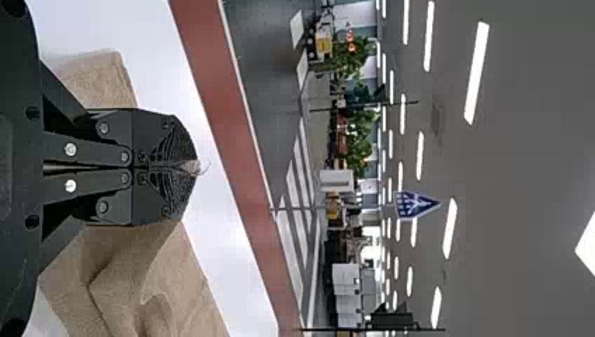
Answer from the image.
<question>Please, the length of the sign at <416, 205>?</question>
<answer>approx. 47.0 cm</answer>
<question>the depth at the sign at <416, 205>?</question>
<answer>approx. 345.0 cm</answer>
